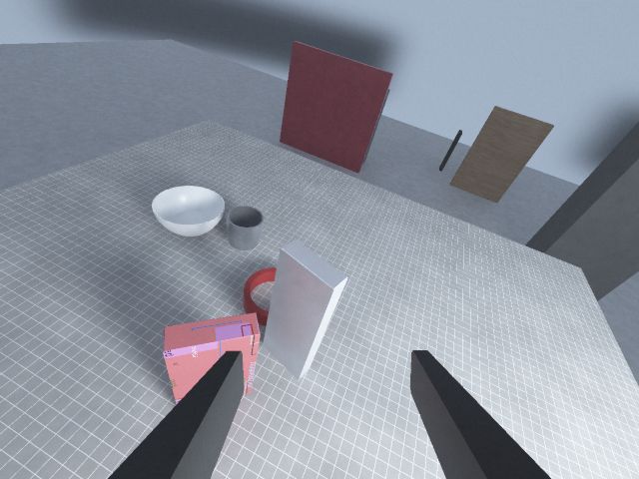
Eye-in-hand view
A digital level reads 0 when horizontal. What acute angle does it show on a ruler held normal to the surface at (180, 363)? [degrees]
Approximately 0°.
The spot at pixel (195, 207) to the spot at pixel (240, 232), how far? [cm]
Approximately 14 cm.
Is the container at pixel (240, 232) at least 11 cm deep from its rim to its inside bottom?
No.
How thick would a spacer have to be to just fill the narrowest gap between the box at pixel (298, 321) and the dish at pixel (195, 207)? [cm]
Approximately 21 cm.
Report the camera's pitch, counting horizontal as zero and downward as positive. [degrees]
Approximately 40°.
